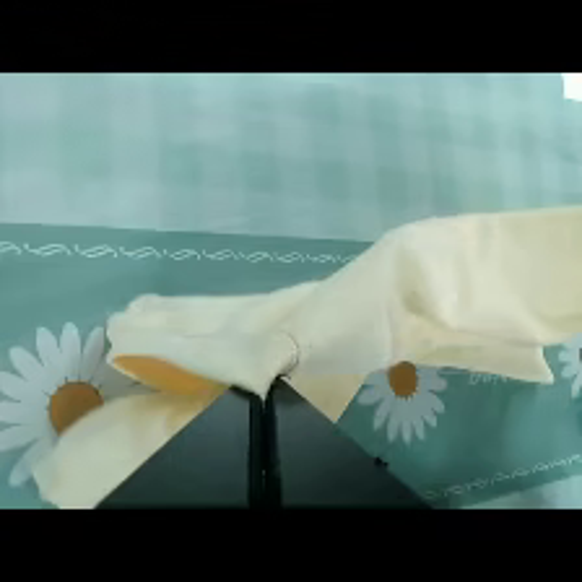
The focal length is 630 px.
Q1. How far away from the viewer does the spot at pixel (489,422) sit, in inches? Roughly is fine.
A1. 26 in

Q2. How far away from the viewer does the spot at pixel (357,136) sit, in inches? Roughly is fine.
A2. 25 in

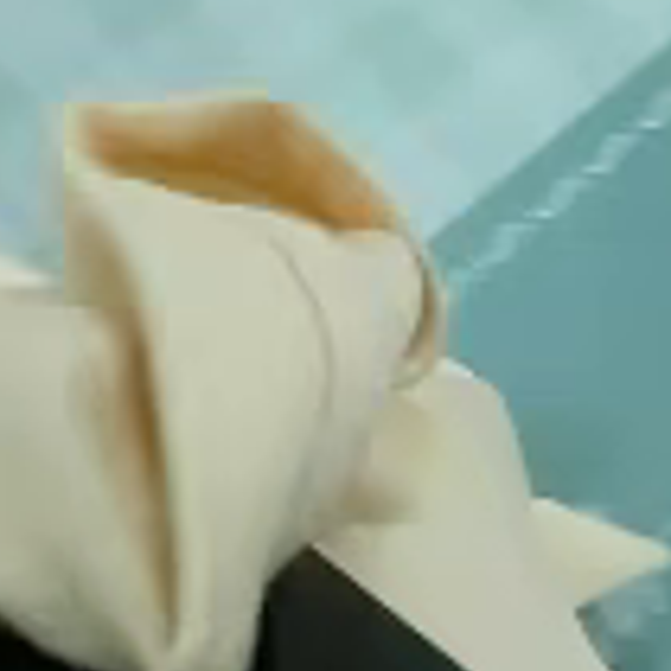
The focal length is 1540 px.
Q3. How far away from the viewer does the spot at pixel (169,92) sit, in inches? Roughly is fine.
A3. 21 in

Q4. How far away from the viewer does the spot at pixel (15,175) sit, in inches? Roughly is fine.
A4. 20 in

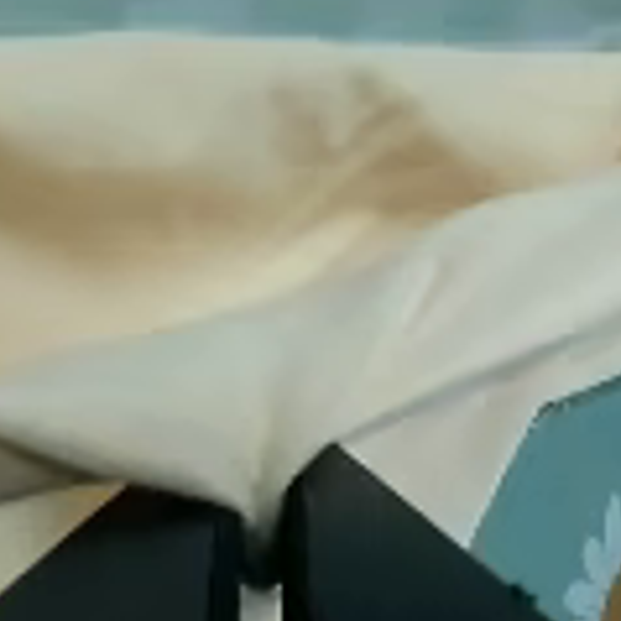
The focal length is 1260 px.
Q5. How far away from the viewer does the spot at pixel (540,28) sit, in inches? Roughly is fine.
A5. 15 in

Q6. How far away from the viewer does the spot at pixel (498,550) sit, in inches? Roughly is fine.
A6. 17 in

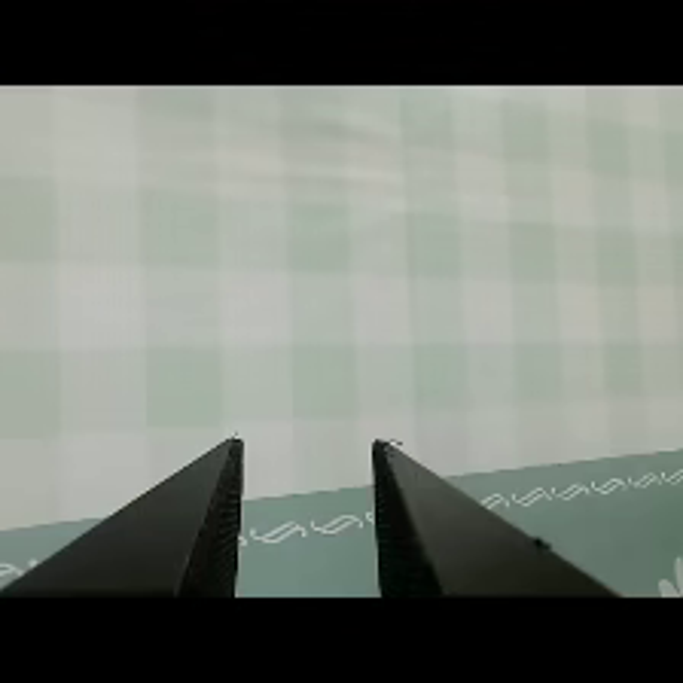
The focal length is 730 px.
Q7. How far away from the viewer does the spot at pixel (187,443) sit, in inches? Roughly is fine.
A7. 14 in

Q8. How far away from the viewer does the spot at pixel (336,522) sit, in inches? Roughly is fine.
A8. 15 in

